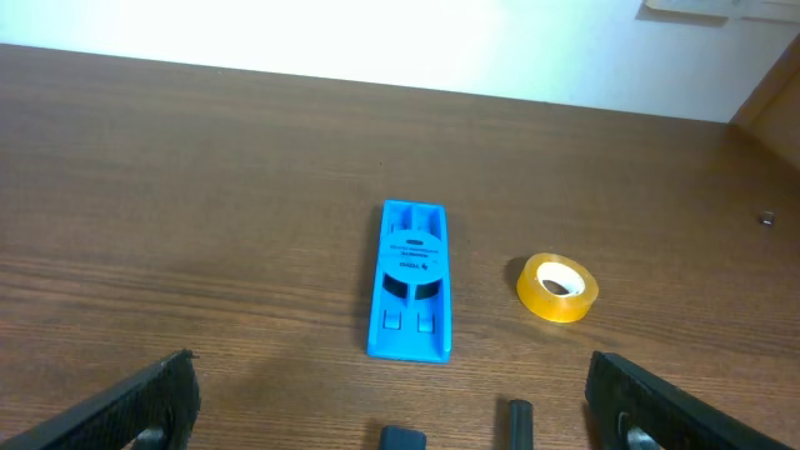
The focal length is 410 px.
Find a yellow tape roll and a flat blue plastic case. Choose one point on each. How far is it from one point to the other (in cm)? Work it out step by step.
Yellow tape roll: pixel (558, 286), depth: about 32.1 cm
Flat blue plastic case: pixel (410, 280), depth: about 27.7 cm
Offset across the image: about 11.9 cm
Depth offset = 32.1 - 27.7 = 4.4 cm
Total distance = sqrt(offset across the image^2 + depth offset^2) = sqrt(11.9^2 + 4.4^2) = 12.7 cm
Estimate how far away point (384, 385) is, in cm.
24.6
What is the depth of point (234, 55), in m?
0.571
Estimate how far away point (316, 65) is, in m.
0.581
